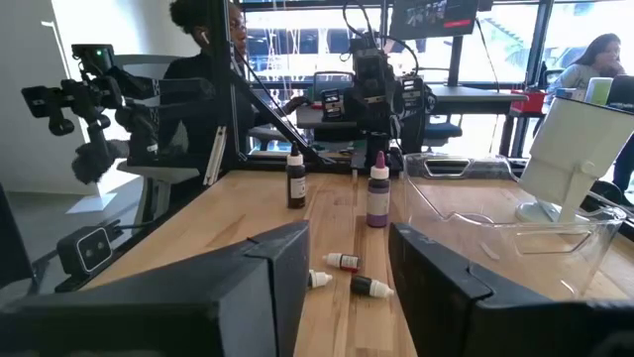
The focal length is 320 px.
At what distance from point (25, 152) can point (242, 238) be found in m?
3.32

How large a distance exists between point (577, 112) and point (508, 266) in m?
0.24

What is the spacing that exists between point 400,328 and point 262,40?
3917mm

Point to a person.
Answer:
(208, 59)

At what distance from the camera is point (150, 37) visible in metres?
3.23

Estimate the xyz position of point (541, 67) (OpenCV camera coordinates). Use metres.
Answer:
(2.464, -1.270, 3.591)

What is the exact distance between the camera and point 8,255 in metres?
0.46

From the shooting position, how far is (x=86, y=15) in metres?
2.59

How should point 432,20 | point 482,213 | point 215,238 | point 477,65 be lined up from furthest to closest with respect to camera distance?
point 477,65 → point 432,20 → point 482,213 → point 215,238

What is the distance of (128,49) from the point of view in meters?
3.00

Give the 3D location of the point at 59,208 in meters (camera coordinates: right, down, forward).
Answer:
(-2.248, 0.242, 2.709)

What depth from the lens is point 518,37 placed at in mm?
3545

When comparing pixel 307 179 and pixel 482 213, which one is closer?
pixel 482 213

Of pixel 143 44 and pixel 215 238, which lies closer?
pixel 215 238

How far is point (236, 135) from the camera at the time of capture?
786 mm

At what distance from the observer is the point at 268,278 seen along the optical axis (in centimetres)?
6.7

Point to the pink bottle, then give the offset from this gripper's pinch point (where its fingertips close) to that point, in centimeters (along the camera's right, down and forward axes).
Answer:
(377,199), offset (7.5, 1.2, 39.6)

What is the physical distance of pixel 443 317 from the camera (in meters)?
0.07

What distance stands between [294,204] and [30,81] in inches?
121.00
